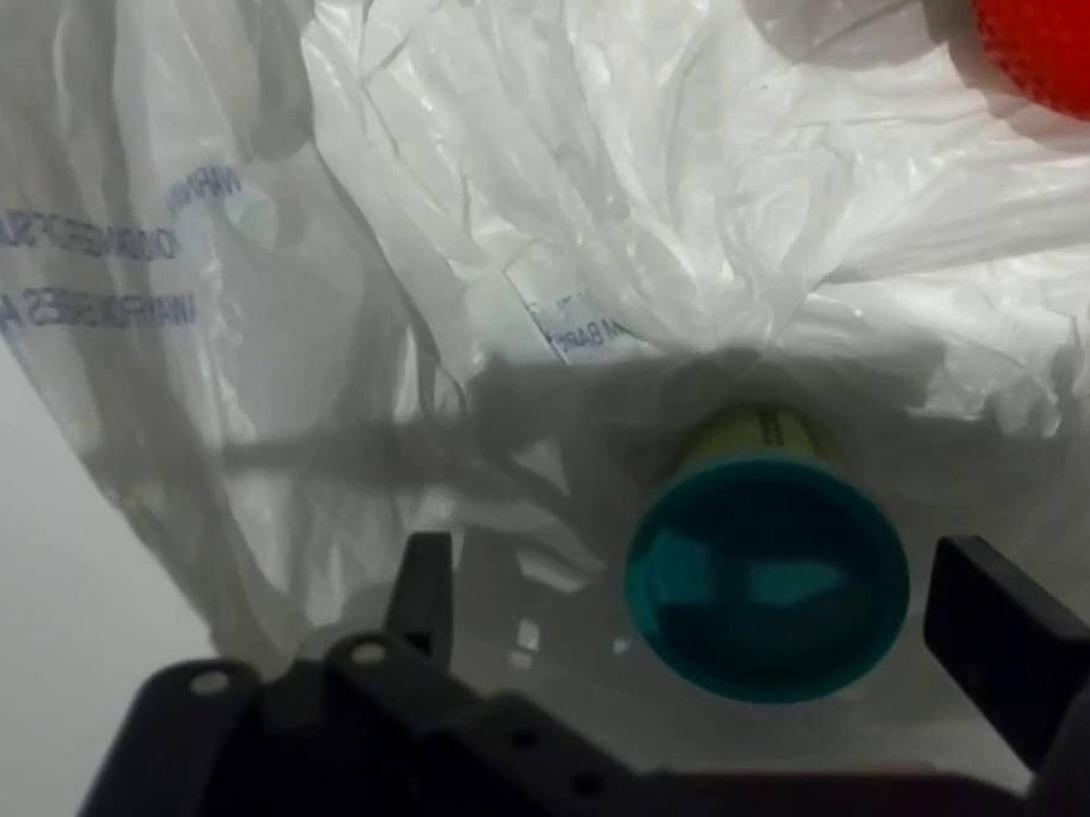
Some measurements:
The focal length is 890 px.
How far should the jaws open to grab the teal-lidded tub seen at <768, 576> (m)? ~0.051 metres.
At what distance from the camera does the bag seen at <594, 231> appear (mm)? ~199 millimetres.
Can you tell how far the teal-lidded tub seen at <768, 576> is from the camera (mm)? ~170 millimetres.
